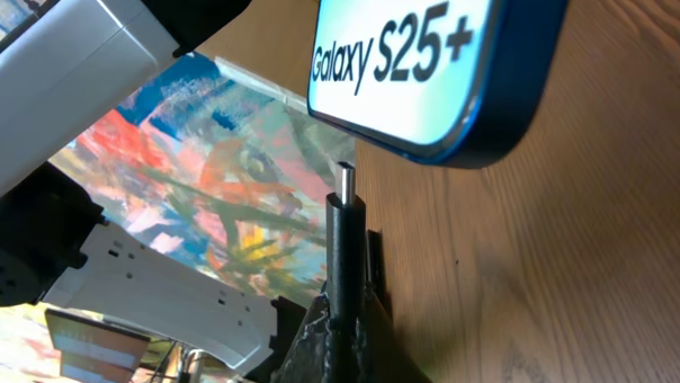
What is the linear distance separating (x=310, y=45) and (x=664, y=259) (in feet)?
2.143

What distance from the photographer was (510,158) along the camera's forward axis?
398mm

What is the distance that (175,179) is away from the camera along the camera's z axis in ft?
3.420

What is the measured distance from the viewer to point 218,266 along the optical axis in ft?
4.447

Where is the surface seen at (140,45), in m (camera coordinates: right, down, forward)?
(-0.103, -0.075, 0.184)

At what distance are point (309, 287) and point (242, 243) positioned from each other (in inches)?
13.78

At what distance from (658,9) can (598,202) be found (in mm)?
174

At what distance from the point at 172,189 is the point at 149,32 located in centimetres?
97.5

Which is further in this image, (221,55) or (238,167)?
(238,167)

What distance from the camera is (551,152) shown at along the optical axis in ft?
1.163

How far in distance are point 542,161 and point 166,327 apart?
387 millimetres

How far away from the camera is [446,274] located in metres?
0.421

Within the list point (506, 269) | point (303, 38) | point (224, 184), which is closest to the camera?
point (506, 269)

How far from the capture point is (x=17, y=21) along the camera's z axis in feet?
2.362

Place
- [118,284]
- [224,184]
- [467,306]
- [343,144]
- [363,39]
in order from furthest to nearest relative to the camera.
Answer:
[224,184] → [343,144] → [467,306] → [118,284] → [363,39]

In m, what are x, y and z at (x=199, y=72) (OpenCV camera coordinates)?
(-0.313, -0.265, 0.806)

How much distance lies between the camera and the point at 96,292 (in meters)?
0.290

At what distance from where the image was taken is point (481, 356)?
341mm

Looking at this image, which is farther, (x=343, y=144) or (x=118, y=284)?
(x=343, y=144)

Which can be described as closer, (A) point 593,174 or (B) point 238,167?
(A) point 593,174

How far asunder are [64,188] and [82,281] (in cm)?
7.6

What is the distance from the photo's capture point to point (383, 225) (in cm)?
58.1

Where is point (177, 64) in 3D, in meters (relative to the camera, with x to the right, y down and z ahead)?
(-0.358, -0.278, 0.792)
